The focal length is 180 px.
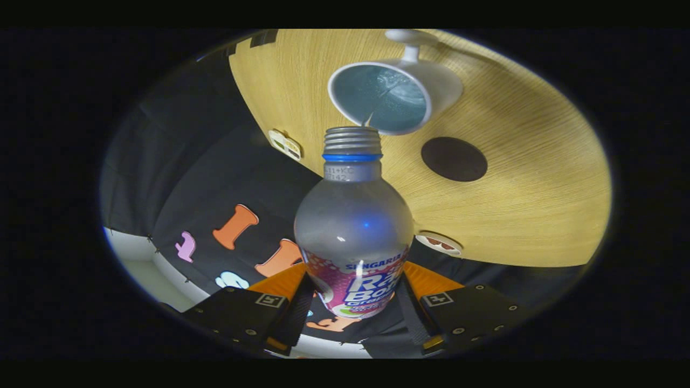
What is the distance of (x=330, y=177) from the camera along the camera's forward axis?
87mm

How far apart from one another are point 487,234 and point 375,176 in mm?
338

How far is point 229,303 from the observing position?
0.198 feet

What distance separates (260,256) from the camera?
1.886 feet

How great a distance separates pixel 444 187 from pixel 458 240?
0.771 ft

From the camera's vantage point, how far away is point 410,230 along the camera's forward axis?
90 millimetres

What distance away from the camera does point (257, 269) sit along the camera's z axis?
0.56 meters

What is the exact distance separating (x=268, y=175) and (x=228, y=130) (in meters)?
0.32

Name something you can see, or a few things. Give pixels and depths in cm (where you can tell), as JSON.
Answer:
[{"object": "silver bottle", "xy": [353, 226], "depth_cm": 7.7}, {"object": "white cup", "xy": [387, 94]}, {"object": "black cloth wall", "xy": [188, 178]}, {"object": "dark round coaster", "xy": [454, 158], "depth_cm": 18.4}, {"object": "wooden table", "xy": [528, 189]}]

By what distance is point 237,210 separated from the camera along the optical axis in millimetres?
571

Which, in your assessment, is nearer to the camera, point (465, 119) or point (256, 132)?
point (465, 119)

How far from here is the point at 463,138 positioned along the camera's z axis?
149 millimetres

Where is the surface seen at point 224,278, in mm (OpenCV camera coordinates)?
(-500, 357, 516)

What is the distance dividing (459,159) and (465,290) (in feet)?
0.57

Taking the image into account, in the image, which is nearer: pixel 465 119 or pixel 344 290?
pixel 344 290

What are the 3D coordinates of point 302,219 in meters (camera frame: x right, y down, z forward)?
(-0.023, 0.011, 0.088)

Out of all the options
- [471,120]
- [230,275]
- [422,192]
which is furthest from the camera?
[230,275]

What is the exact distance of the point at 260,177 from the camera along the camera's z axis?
60.5 cm
